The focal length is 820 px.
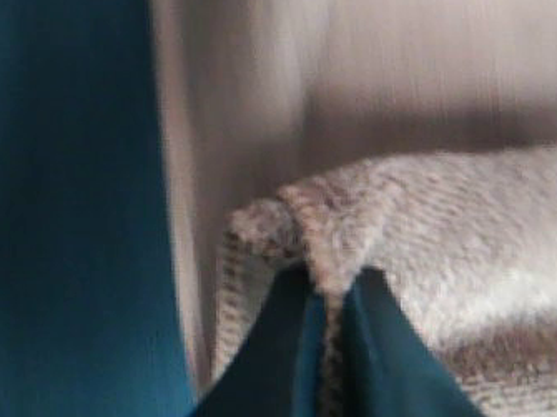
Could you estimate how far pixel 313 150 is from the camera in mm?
179

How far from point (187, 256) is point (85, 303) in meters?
0.023

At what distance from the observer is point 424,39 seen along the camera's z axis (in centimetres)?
18.2

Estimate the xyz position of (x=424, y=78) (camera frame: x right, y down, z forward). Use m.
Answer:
(0.033, -0.030, 0.184)

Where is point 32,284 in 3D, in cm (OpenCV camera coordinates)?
(-5.0, 1.5, 17.4)

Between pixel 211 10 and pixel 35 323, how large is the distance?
0.073 metres

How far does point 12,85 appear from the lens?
0.541ft

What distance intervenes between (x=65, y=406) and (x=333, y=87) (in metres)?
0.088

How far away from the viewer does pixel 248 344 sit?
97 millimetres

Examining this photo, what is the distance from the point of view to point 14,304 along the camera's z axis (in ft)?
0.570

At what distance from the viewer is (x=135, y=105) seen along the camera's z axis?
0.172 metres

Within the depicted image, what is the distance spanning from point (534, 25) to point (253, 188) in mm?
78

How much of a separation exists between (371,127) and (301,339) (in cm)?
9.4

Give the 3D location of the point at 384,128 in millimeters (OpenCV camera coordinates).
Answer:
(24, -18, 183)

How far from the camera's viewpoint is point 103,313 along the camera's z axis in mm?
179

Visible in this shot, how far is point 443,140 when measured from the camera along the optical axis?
0.188 m

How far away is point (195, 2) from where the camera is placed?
0.547 ft
